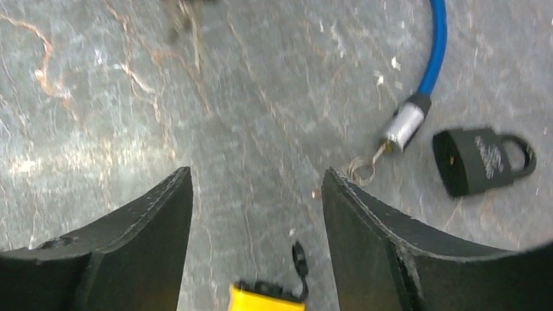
(1) Suppose the picture were reflected as in a mirror. Where would the black lock seen at x=475, y=168 sit relative to the gripper, left or right?
Solution: left
(2) If the black lock seen at x=475, y=168 were pushed sideways until it fit snugly against the yellow lock seen at x=266, y=308, which way would it travel in the photo, left or right?
Solution: left
